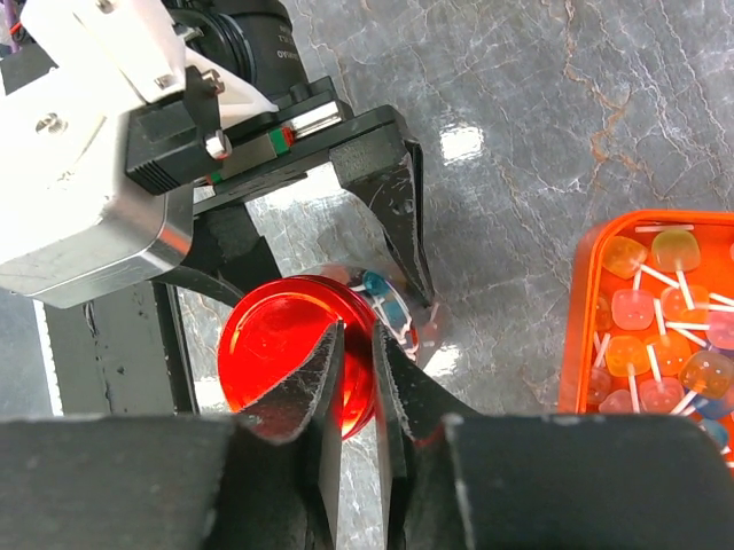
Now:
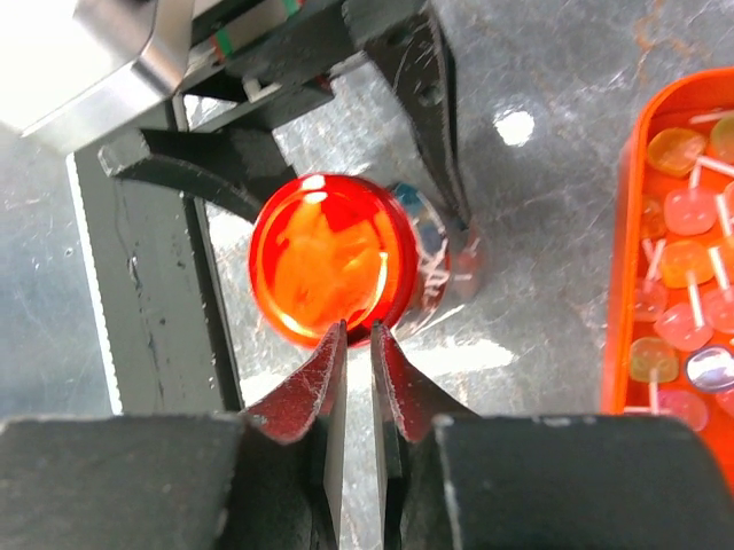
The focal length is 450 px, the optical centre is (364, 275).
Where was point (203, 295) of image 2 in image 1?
[166, 347]
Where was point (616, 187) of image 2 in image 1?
[571, 280]
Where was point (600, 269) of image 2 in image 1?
[554, 353]
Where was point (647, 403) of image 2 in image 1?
hidden
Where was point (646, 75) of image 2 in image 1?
[599, 183]
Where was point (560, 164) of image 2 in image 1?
[522, 254]
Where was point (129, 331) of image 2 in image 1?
[82, 378]
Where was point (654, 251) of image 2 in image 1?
[601, 342]
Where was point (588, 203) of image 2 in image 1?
[546, 292]
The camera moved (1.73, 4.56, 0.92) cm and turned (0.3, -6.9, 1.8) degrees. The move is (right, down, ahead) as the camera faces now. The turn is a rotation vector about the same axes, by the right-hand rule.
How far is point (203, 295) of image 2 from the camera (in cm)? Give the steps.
In image 1: (166, 347)
Lens distortion: small
Corrected for the turn = (166, 347) rotated by (-0.3, 6.9, -1.8) degrees = (230, 351)
Disparity in y = 351 - 295 = 56 px
Pixels from centre = 351 - 275 = 76 px
Depth = (focal length * move down - pixels from centre * move ahead) / disparity = (450 * 4.56 - 76 * 0.92) / 56 = (2052 - 69.92) / 56 = 1982.08 / 56 = 35.4 cm
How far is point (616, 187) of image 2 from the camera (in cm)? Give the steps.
In image 1: (571, 280)
Lens distortion: small
Corrected for the turn = (571, 280) rotated by (-0.3, 6.9, -1.8) degrees = (641, 275)
Disparity in y = 275 - 187 = 88 px
Pixels from centre = 275 - 275 = 0 px
Depth = (focal length * move down - pixels from centre * move ahead) / disparity = (450 * 4.56 - 0 * 0.92) / 88 = (2052 - 0) / 88 = 2052 / 88 = 23.3 cm
